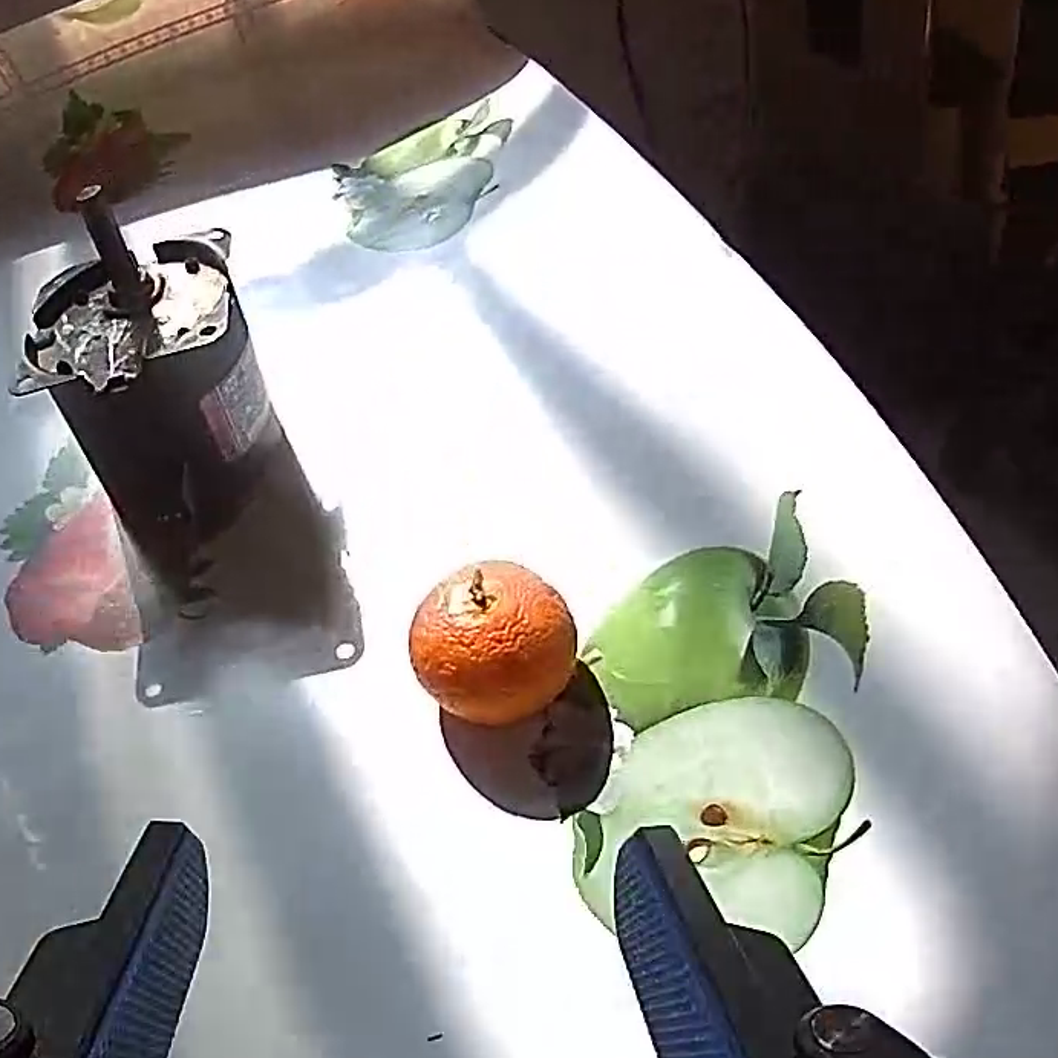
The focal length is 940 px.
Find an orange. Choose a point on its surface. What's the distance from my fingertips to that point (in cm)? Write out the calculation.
Where the fingertips would meet: pixel (412, 857), depth ≈ 12.9 cm
Orange: pixel (492, 636), depth ≈ 18.8 cm
Forward = object depth − fingertip depth = 18.8 − 12.9 = 5.9 cm
Right of the fingertips ≈ 1.6 cm
Down from the fingertips ≈ -2.9 cm
Distance = √(forward² + right² + down²) = √(5.9² + 1.6² + (-2.9)²) = 6.8 cm
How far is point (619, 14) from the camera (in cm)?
103.0
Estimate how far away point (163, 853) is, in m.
0.10
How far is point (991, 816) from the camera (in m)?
0.14
